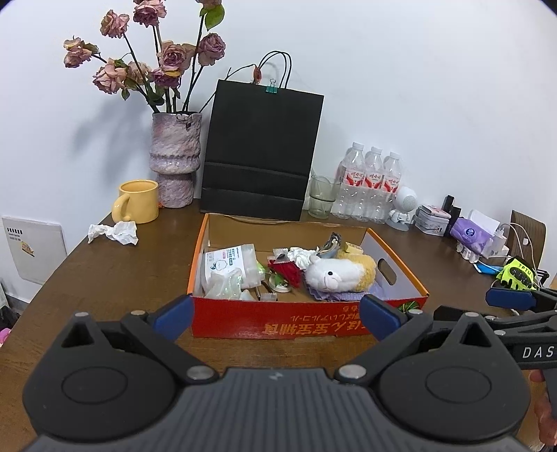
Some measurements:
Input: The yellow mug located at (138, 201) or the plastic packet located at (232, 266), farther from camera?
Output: yellow mug
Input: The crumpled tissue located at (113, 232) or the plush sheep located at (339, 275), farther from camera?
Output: crumpled tissue
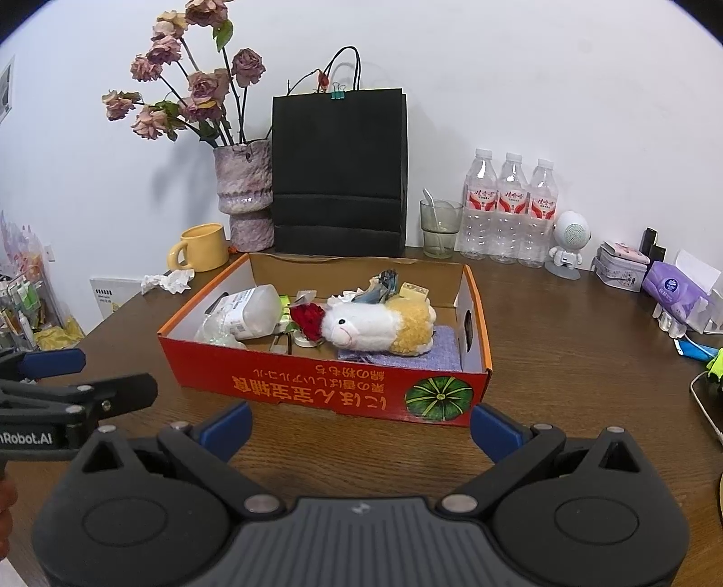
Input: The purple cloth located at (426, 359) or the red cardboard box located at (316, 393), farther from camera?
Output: purple cloth
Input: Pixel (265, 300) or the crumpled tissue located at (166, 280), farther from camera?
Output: crumpled tissue located at (166, 280)
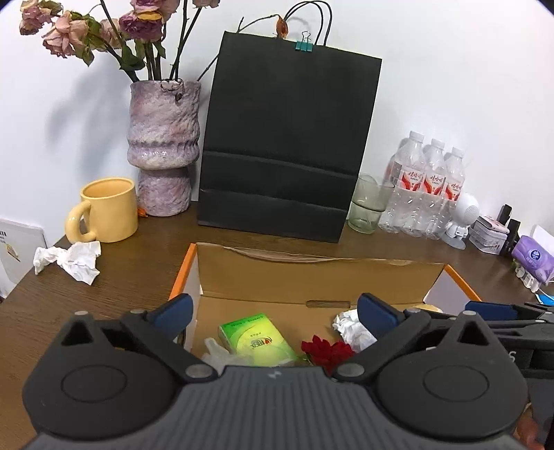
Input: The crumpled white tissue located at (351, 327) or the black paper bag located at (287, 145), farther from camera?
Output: black paper bag
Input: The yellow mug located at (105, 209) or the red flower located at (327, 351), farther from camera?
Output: yellow mug
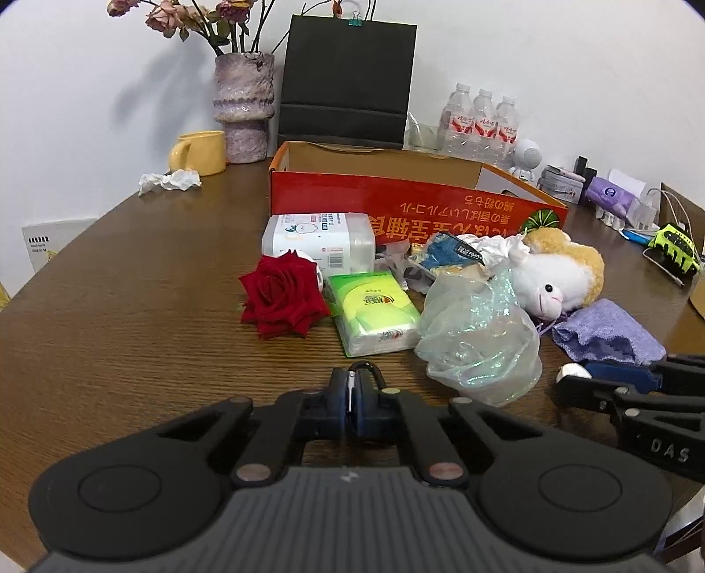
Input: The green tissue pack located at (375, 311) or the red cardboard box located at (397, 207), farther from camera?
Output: red cardboard box
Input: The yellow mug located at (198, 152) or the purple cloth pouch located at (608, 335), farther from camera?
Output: yellow mug
